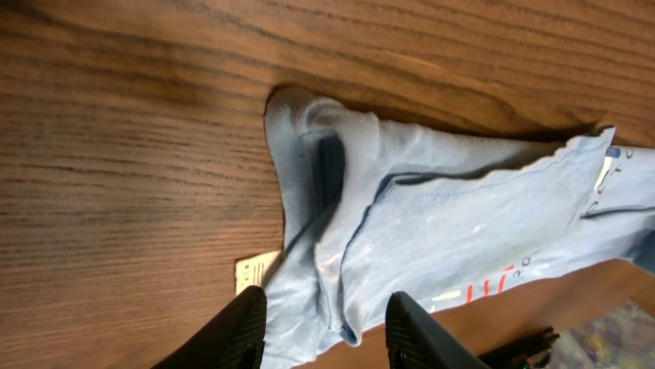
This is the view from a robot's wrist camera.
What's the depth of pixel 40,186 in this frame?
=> about 0.101 m
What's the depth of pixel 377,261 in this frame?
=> about 0.181 m
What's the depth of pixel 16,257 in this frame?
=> about 0.111 m
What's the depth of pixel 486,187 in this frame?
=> about 0.159 m
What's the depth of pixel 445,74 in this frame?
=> about 0.143 m
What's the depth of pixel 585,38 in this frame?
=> about 0.167 m
